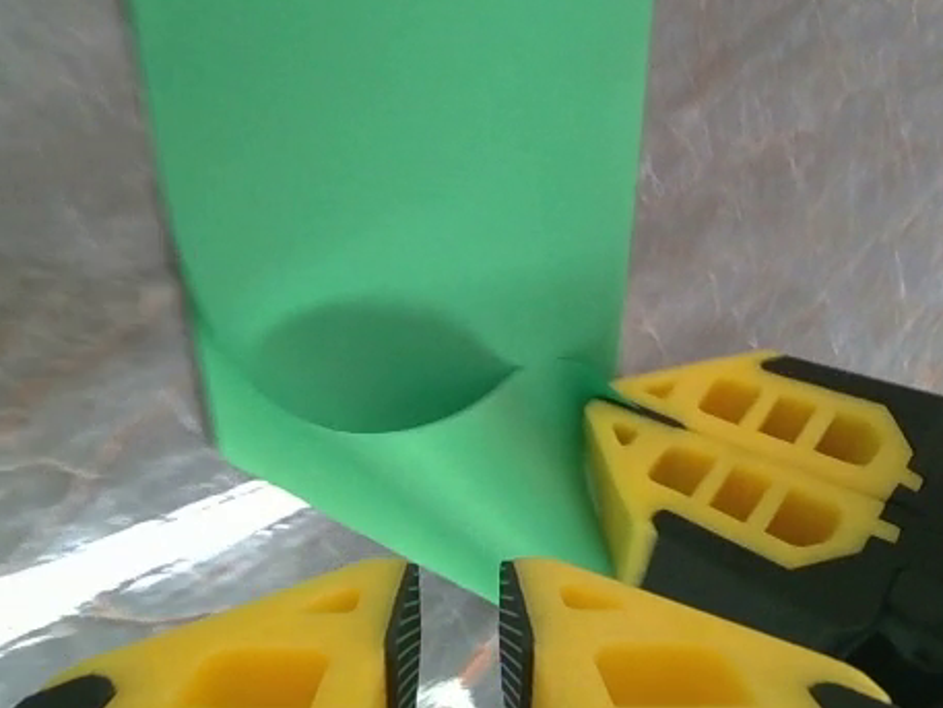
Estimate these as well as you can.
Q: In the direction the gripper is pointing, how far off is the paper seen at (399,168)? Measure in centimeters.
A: Around 6.9 cm forward.
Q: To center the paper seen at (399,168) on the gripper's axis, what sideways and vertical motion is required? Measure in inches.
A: Shift 0.4 in left and 1.2 in up.
